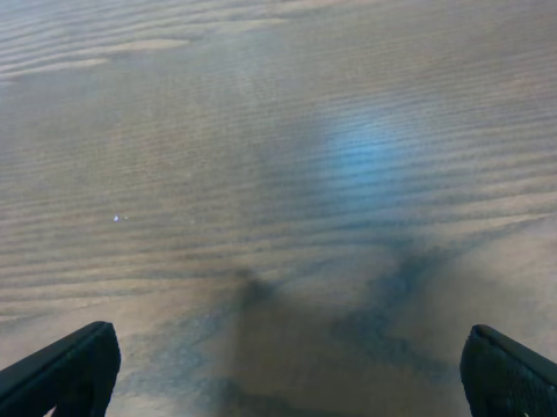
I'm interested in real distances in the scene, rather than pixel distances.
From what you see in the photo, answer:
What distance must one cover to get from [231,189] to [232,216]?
17mm

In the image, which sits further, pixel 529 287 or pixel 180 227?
pixel 180 227

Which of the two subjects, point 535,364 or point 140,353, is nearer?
point 535,364

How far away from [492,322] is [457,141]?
0.311ft

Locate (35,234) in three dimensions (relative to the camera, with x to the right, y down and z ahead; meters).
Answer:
(-0.139, 0.015, 0.217)

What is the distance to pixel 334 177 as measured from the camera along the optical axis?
0.664 feet

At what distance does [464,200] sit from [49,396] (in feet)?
0.595

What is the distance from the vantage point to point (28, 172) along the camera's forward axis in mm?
239

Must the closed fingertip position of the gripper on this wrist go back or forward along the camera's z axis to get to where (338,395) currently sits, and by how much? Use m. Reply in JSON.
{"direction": "forward", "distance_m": 0.061}

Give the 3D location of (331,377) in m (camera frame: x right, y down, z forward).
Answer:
(0.022, 0.072, 0.160)

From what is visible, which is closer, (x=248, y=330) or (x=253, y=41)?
(x=248, y=330)

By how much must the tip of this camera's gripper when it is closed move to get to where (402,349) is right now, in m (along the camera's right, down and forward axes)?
(0.052, 0.026, 0.065)

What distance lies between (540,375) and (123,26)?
328 mm

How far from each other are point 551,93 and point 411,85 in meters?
0.076

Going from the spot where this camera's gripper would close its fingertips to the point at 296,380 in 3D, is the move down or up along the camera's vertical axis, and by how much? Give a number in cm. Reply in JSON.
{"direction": "down", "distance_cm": 4.0}

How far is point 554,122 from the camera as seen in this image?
0.645 ft

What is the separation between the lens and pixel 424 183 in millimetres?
193

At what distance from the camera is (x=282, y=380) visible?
16.2 cm

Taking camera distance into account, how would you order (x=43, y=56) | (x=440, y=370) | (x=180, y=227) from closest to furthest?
(x=440, y=370), (x=180, y=227), (x=43, y=56)

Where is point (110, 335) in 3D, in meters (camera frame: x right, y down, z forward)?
(-0.042, 0.032, 0.094)

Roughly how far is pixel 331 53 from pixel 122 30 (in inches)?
6.45

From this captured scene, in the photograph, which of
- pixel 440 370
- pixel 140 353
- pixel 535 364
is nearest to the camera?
pixel 535 364

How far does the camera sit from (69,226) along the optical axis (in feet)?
0.708

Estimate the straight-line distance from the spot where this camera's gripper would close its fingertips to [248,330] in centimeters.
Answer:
8.3

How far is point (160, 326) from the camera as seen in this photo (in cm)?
18.1

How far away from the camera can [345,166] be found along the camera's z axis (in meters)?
0.205

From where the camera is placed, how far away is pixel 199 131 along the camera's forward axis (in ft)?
0.761
